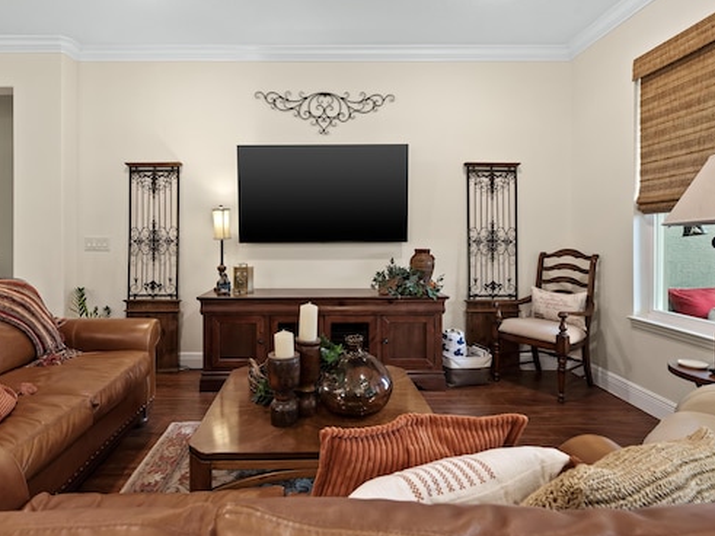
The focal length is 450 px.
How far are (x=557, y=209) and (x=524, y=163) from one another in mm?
494

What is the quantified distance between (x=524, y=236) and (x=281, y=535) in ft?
13.0

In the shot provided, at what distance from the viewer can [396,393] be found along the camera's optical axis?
6.87ft

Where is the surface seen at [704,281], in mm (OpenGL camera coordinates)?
(2139, -83, -2875)

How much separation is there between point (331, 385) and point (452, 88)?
318 cm

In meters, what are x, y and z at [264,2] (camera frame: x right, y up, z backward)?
(-0.67, 1.90, -3.16)

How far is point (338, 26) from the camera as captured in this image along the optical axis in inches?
140

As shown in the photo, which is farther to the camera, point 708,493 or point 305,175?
point 305,175

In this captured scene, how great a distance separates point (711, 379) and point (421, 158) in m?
2.70

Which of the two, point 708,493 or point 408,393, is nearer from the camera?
point 708,493

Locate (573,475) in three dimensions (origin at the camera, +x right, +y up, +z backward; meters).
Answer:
(0.30, -0.29, -0.65)

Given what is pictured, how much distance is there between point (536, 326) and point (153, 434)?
272 cm

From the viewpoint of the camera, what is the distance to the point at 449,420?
2.96 ft

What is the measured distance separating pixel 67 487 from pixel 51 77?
3350mm

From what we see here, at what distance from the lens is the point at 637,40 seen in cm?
321

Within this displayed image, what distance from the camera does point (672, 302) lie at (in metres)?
3.11

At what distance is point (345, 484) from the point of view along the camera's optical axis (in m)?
0.81

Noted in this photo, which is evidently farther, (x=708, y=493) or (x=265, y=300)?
(x=265, y=300)

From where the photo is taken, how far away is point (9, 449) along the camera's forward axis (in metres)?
1.49

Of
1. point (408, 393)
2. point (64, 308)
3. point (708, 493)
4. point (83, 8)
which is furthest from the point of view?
point (64, 308)

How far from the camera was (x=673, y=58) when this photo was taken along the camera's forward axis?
2.84 meters

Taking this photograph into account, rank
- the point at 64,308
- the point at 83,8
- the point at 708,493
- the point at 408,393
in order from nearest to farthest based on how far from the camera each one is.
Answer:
the point at 708,493
the point at 408,393
the point at 83,8
the point at 64,308

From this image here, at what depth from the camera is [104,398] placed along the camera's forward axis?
206 centimetres
